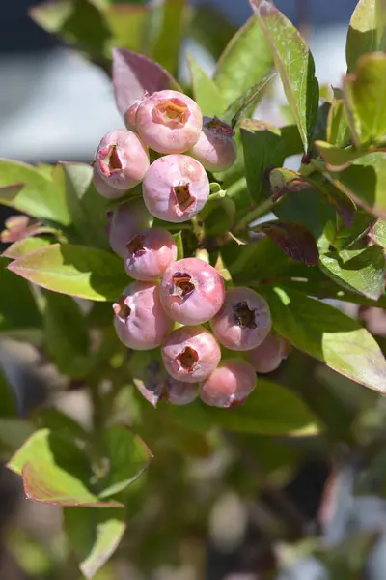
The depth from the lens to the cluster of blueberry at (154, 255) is 19.4 centimeters.
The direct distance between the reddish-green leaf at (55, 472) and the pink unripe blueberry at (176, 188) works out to 7.7 centimeters.
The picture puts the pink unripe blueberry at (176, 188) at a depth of 18.7 centimeters.
